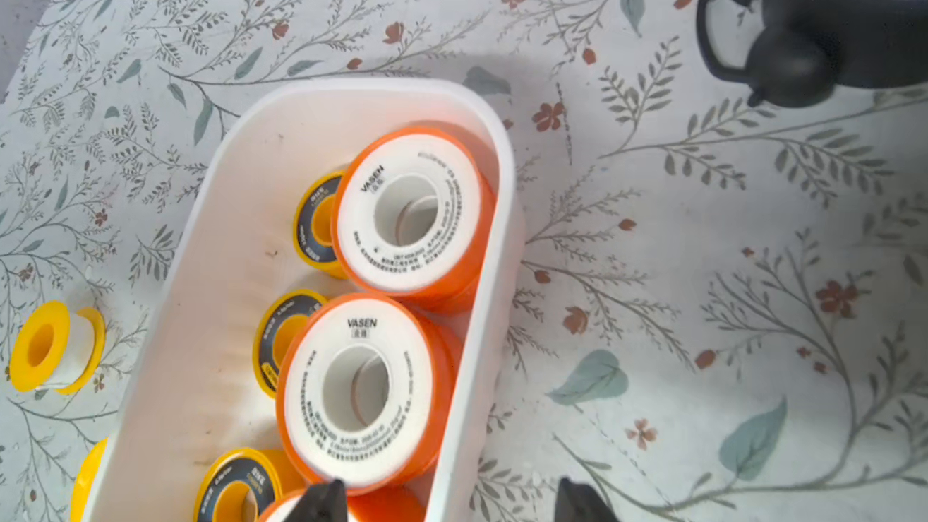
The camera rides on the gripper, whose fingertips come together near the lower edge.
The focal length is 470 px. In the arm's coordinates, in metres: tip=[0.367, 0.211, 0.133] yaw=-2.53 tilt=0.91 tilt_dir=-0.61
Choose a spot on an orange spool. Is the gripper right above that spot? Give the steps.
Orange spool: pixel (413, 197)
Where the gripper would land: (564, 478)
Error right in the image ≈ -0.050 m
Error up in the image ≈ 0.108 m
Image right, in the arm's axes = (cos(yaw), sin(yaw)) = (cos(-2.53), sin(-2.53)) = (-0.819, -0.574)
Image up, in the arm's axes = (-sin(yaw), cos(yaw)) = (0.574, -0.819)
Move = error right × image right + error up × image up = -0.050 × (-0.819, -0.574) + 0.108 × (0.574, -0.819) = (0.103, -0.060) m
New position = tip + move = (0.367, 0.211) + (0.103, -0.060) = (0.470, 0.151) m
Distance to move = √(0.103² + (-0.060)²) = 0.119 m
Lined up (within 0.02 m)? 0.119 ≥ 0.02, so no
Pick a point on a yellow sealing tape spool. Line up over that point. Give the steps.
Yellow sealing tape spool: pixel (315, 215)
Where the gripper would land: (564, 478)
Error right in the image ≈ -0.123 m
Error up in the image ≈ 0.122 m
Image right, in the arm's axes = (cos(yaw), sin(yaw)) = (cos(-2.53), sin(-2.53)) = (-0.819, -0.574)
Image up, in the arm's axes = (-sin(yaw), cos(yaw)) = (0.574, -0.819)
Move = error right × image right + error up × image up = -0.123 × (-0.819, -0.574) + 0.122 × (0.574, -0.819) = (0.171, -0.029) m
New position = tip + move = (0.367, 0.211) + (0.171, -0.029) = (0.538, 0.182) m
Distance to move = √(0.171² + (-0.029)²) = 0.173 m
Lined up to begin with (within 0.02 m)? 0.173 ≥ 0.02, so no
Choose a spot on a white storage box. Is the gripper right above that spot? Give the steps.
White storage box: pixel (197, 406)
Where the gripper would land: (564, 478)
Error right in the image ≈ -0.177 m
Error up in the image ≈ 0.026 m
Image right, in the arm's axes = (cos(yaw), sin(yaw)) = (cos(-2.53), sin(-2.53)) = (-0.819, -0.574)
Image up, in the arm's axes = (-sin(yaw), cos(yaw)) = (0.574, -0.819)
Move = error right × image right + error up × image up = -0.177 × (-0.819, -0.574) + 0.026 × (0.574, -0.819) = (0.160, 0.080) m
New position = tip + move = (0.367, 0.211) + (0.160, 0.080) = (0.527, 0.291) m
Distance to move = √(0.160² + 0.080²) = 0.179 m
Lined up (within 0.02 m)? 0.179 ≥ 0.02, so no
